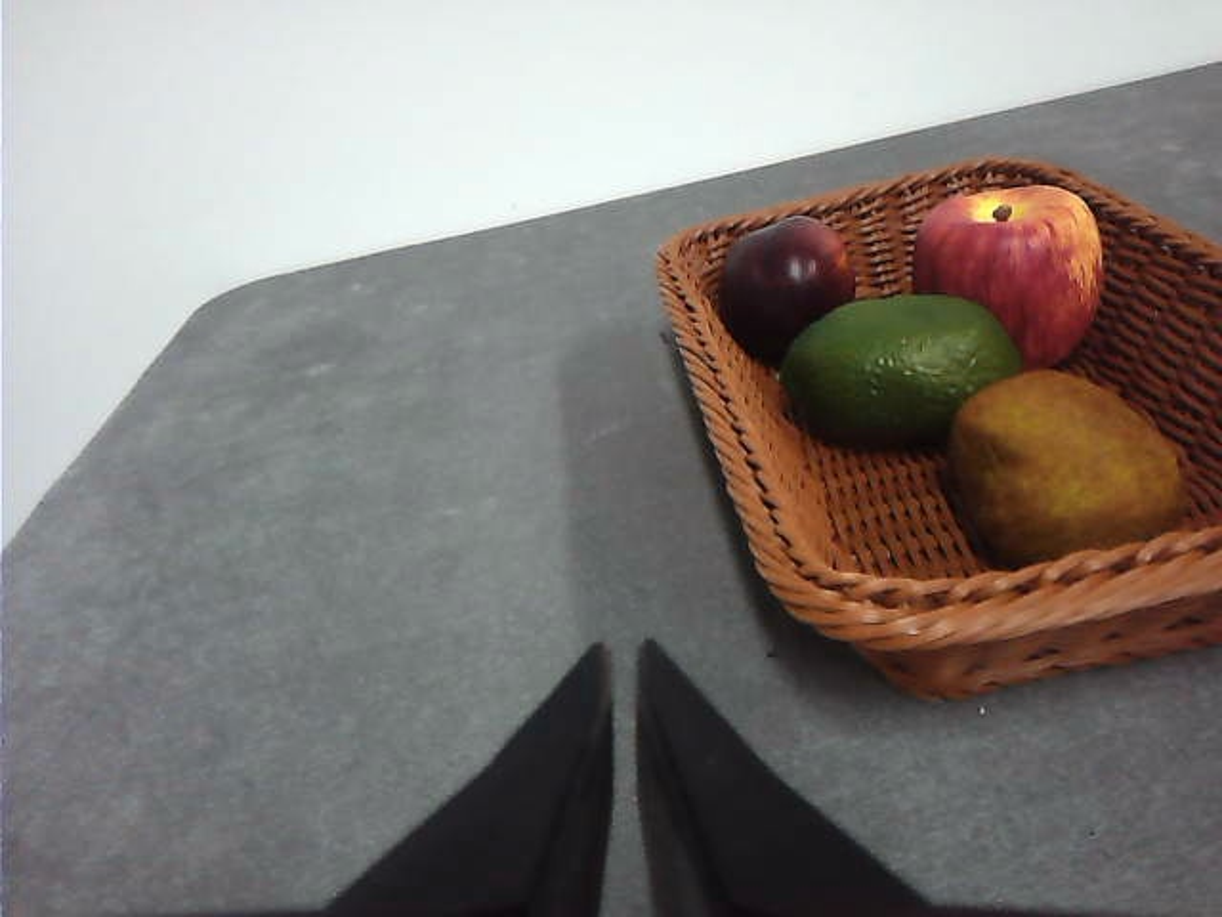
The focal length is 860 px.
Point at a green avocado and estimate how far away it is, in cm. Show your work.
Position in the image: (896, 362)
Edges: (784, 386), (1021, 357)
Size in the image = sqrt((1021 - 784)^2 + (386 - 357)^2) = 239 px
Physical size: about 8.5 cm
Depth = focal length * physical size / size in the image = 860 * 8.5 / 239 = 30.6 cm
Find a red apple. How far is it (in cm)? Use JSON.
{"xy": [1011, 260], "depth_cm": 32.5}
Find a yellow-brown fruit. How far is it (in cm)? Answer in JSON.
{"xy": [1060, 461], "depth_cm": 24.6}
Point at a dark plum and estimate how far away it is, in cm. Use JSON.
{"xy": [781, 276], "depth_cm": 37.9}
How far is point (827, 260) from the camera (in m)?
0.380
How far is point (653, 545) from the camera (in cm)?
33.2
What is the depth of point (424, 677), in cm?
29.8
